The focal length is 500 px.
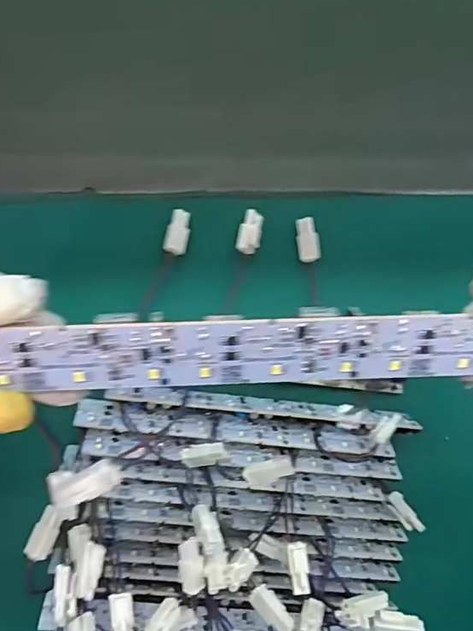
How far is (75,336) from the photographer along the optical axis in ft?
0.501

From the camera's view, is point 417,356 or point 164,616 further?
point 164,616

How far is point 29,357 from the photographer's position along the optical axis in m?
0.155

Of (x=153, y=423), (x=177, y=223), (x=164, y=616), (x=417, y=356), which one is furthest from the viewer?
(x=177, y=223)

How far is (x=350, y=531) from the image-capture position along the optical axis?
0.961ft

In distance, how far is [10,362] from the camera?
0.155 metres

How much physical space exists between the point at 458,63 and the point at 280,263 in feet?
0.864

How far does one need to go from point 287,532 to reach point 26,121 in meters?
0.418

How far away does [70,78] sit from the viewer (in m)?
0.502

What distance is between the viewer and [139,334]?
156mm

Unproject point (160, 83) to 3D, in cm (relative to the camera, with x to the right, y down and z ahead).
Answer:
(-7.6, -22.1, 53.5)

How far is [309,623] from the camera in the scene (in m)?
0.229

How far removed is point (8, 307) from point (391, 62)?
455 mm

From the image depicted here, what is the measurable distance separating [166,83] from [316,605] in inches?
19.19

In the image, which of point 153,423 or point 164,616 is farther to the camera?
point 153,423

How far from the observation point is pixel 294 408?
31.0 cm

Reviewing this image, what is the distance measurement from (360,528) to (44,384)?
8.76 inches

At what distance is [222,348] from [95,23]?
460 millimetres

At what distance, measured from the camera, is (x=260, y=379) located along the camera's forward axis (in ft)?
0.552

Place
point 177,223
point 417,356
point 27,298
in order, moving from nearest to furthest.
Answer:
point 27,298 < point 417,356 < point 177,223

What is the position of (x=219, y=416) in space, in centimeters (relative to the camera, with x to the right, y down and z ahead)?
(-1.1, 6.3, 30.1)

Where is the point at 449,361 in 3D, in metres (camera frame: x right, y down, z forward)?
(0.072, 0.017, 0.173)

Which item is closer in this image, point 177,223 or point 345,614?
point 345,614
